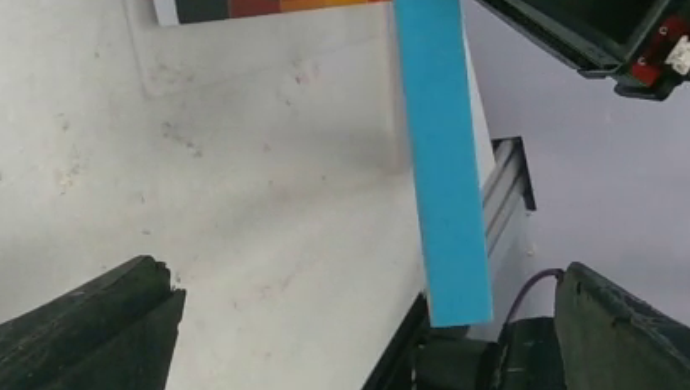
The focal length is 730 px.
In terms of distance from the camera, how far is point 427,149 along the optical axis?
221 millimetres

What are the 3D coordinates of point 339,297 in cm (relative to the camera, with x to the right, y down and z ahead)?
(-0.3, 6.9, 49.6)

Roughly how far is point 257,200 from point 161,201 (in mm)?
73

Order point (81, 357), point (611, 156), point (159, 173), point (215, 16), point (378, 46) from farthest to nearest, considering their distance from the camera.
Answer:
point (611, 156) > point (378, 46) > point (215, 16) > point (159, 173) > point (81, 357)

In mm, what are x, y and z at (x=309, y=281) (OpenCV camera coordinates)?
(-22, 54, 466)

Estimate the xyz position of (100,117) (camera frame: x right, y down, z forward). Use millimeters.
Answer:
(-108, -35, 331)

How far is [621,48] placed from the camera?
19.0 centimetres

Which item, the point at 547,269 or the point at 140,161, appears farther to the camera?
the point at 547,269

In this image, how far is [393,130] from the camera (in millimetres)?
560

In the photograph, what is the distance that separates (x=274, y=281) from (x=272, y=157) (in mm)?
73

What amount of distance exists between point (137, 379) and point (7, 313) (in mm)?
192

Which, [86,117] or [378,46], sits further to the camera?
[378,46]

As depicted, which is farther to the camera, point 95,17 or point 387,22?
point 387,22

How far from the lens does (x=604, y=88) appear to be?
0.70 m

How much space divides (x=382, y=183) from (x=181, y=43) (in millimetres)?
214

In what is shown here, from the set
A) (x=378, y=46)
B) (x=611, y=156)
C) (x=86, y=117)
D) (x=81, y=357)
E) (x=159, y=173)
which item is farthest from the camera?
(x=611, y=156)

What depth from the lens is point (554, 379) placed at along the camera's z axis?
48.8cm

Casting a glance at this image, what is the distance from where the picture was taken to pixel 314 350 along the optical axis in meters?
0.47

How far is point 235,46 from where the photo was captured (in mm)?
407

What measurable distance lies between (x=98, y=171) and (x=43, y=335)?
24.1 cm

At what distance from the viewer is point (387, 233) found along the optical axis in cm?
55.0

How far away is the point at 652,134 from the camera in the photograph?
27.69 inches
